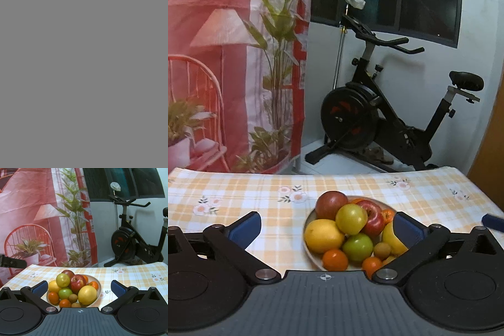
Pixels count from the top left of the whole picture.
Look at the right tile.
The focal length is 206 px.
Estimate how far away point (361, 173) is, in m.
1.439
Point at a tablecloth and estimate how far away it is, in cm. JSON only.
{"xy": [226, 196], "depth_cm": 40.8}
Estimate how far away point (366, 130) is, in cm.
136.2
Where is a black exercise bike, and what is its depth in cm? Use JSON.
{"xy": [374, 122], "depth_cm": 129.5}
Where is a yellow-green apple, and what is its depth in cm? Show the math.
Location: (352, 218)
Edges: (340, 231), (360, 206)
Span in the image = √((360 − 340)² + (231 − 206)²) = 32 px
Real span ≈ 4.7 cm
Depth = focal length × real span ÷ span in the image = 206 × 4.7 ÷ 32 = 30.3 cm
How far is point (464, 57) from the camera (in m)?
0.971
